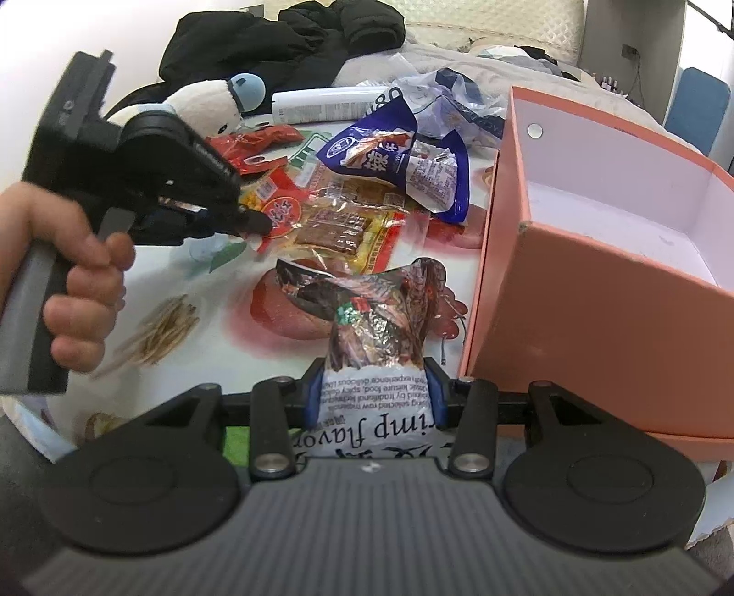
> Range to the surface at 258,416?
About 7.2 cm
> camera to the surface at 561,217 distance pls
About 31.1 cm
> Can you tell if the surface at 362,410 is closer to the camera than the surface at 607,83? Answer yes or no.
Yes
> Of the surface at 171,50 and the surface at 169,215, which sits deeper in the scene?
The surface at 171,50
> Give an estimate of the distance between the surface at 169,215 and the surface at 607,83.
About 221.8 cm
